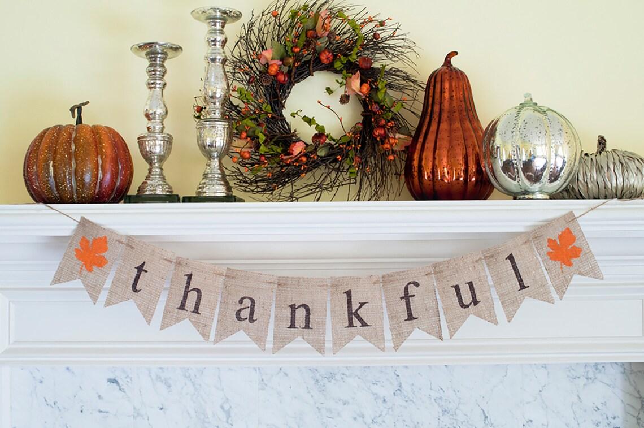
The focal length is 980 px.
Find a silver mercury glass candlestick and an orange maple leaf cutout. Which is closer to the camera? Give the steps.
Silver mercury glass candlestick: pixel (215, 107), depth ≈ 233.3 cm
Orange maple leaf cutout: pixel (564, 249), depth ≈ 212.0 cm
Comparison: 212.0 < 233.3
Closer: orange maple leaf cutout
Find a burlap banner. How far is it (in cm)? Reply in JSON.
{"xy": [314, 293], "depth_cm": 213.3}
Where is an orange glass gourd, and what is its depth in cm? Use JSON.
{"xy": [447, 142], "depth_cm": 231.6}
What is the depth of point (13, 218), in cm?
216.4
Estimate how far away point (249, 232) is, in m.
2.16
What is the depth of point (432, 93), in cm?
236.8
